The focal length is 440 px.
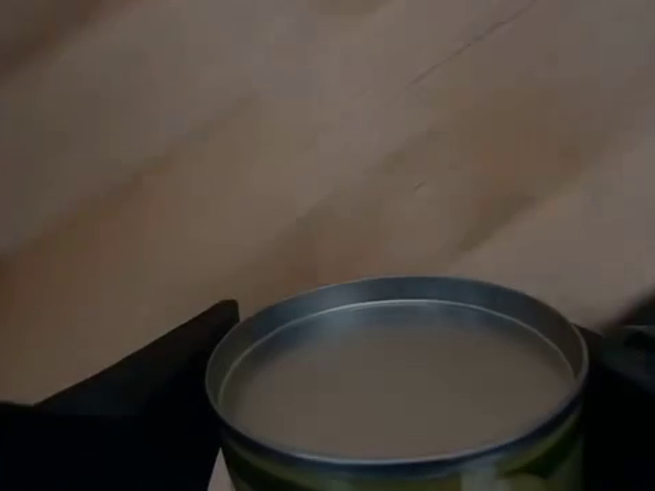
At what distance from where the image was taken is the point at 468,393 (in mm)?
74

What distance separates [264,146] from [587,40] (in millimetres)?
135

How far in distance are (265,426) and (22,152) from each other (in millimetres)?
141

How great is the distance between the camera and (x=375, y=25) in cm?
16.4

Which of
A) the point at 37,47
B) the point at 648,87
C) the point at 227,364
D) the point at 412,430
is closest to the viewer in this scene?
the point at 412,430

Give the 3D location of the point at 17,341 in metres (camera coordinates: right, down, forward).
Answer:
(-0.111, 0.035, 0.160)

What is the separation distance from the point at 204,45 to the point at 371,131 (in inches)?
2.66

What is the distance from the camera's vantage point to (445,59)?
16.8 centimetres

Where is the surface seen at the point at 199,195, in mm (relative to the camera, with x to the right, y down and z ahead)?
(-46, -18, 163)

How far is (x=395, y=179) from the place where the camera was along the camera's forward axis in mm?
169

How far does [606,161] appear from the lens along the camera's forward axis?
0.578 feet

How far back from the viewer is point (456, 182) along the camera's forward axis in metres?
0.171

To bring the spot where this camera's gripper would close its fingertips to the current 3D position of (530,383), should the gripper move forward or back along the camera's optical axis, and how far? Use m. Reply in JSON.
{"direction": "back", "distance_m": 0.031}

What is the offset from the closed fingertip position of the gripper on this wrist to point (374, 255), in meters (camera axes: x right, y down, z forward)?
(0.004, -0.016, 0.062)

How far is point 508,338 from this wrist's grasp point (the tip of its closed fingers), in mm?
30

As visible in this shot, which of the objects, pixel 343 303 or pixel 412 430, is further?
pixel 343 303

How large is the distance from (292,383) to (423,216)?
10.7 centimetres

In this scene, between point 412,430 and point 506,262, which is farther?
point 506,262

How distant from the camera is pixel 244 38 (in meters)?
0.161

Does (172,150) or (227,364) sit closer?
(227,364)

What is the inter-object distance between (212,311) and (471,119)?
126 millimetres

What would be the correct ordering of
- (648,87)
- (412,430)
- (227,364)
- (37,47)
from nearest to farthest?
1. (412,430)
2. (227,364)
3. (37,47)
4. (648,87)

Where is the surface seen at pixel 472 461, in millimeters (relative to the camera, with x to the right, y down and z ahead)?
(21, 31, 62)

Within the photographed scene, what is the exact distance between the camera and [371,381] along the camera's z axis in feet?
0.262

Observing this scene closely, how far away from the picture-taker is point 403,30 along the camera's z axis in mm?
166

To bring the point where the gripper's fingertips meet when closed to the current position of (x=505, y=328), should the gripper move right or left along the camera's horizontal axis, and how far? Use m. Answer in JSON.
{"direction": "right", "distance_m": 0.024}

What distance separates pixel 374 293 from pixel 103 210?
108 mm
